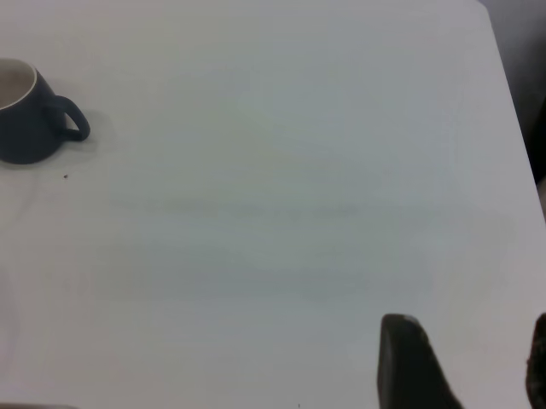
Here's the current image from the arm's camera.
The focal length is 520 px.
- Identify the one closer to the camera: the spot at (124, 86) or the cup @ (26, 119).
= cup @ (26, 119)
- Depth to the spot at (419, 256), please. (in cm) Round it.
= 52
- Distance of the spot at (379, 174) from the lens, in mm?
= 570
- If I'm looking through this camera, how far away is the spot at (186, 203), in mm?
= 553
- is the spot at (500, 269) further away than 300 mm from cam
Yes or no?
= yes
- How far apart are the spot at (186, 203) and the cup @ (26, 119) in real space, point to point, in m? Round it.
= 0.18
